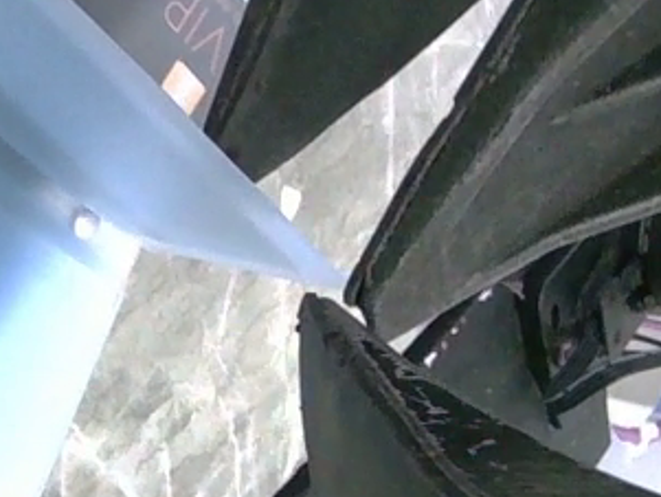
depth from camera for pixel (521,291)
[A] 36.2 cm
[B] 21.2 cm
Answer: A
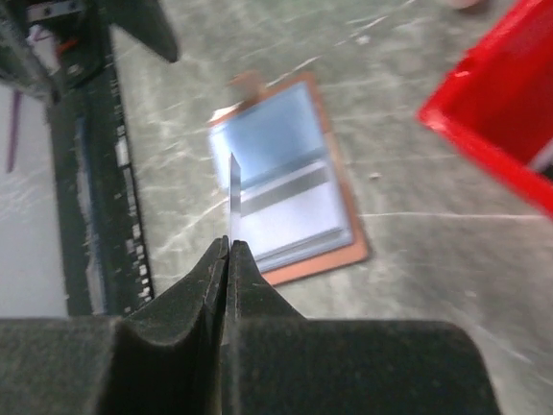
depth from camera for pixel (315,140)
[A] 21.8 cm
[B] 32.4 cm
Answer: B
